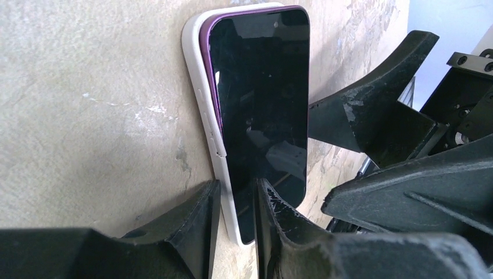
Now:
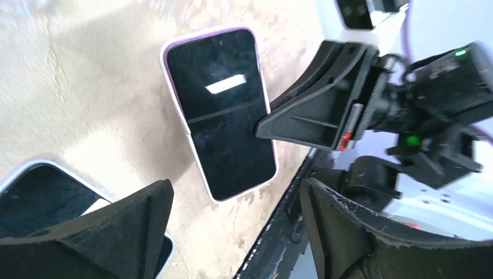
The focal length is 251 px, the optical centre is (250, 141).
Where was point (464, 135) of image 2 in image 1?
out of view
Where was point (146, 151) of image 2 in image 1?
hidden
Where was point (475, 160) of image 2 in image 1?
out of view
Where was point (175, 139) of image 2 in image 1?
hidden
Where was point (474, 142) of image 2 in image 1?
out of view
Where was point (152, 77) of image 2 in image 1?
[161, 83]
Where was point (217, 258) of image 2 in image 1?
out of view
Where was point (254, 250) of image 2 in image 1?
out of view
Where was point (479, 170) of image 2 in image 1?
out of view
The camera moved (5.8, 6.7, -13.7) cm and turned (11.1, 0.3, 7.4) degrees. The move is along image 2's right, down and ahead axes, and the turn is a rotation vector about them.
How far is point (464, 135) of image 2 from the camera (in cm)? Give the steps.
Same point in image 1: out of view, so can't triangulate
Estimated depth ≈ 28.6 cm
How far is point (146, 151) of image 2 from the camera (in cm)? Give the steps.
Same point in image 1: hidden, so can't triangulate
Estimated depth ≈ 24.8 cm
